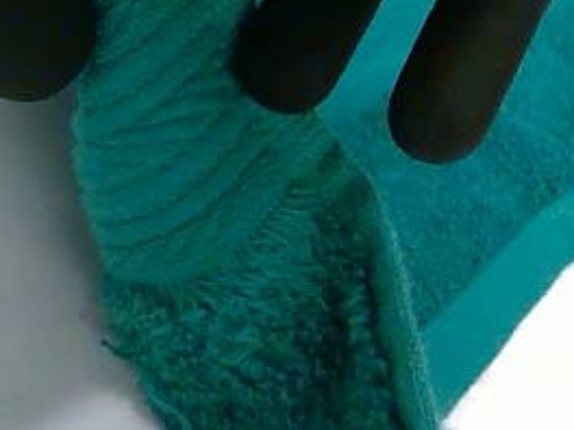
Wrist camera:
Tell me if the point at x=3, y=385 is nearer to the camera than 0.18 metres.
yes

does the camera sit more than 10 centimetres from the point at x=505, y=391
yes

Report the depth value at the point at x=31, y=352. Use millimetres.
142 millimetres

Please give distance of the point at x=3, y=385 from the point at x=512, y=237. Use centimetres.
16 centimetres

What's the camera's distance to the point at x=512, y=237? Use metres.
0.25 metres

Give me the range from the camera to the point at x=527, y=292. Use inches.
9 inches

